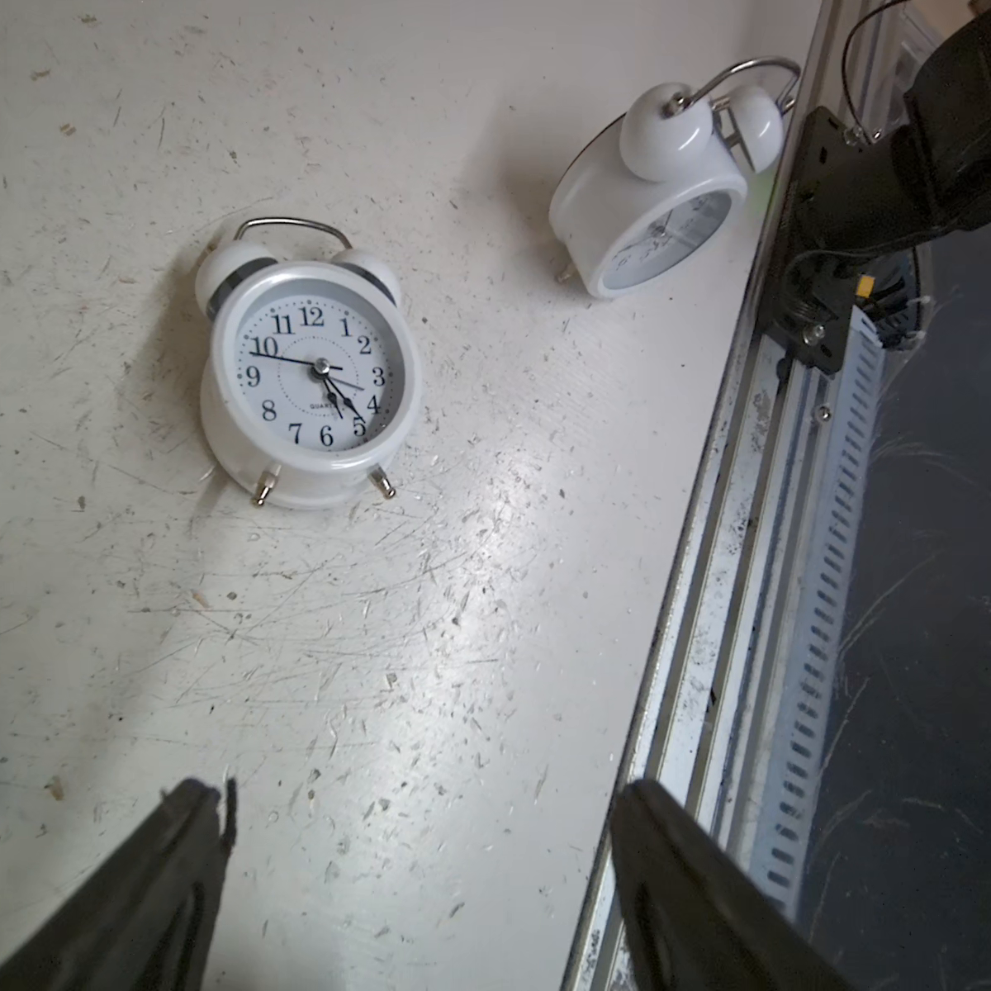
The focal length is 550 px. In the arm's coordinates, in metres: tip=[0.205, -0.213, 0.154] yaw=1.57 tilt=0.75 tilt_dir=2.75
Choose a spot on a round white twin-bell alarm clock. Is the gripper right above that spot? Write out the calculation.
Round white twin-bell alarm clock: pixel (651, 187)
Spot straight below the gripper: (303, 700)
Gap right in the image ≈ 0.131 m
Gap up in the image ≈ 0.201 m
Image right, in the arm's axes = (cos(yaw), sin(yaw)) = (cos(1.57), sin(1.57)) = (0.001, 1.000)
Image up, in the arm's axes = (-sin(yaw), cos(yaw)) = (-1.000, 0.001)
Move = gap right * image right + gap up * image up = 0.131 * (0.001, 1.000) + 0.201 * (-1.000, 0.001) = (-0.201, 0.131) m
New position = tip + move = (0.205, -0.213) + (-0.201, 0.131) = (0.004, -0.082) m
Length of the move = sqrt((-0.201)^2 + 0.131^2) = 0.240 m
Lined up (within 0.02 m)? 0.240 >= 0.02, so no
